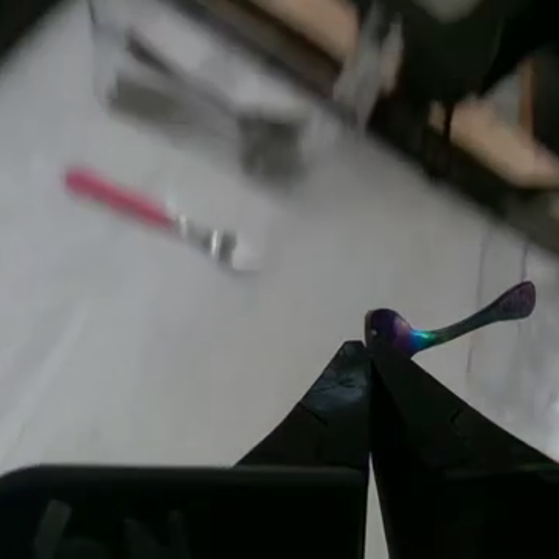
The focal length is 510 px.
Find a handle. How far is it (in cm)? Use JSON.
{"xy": [84, 184], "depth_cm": 44.3}
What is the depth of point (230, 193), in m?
0.513
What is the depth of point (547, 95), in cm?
88.6
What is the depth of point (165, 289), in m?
0.451
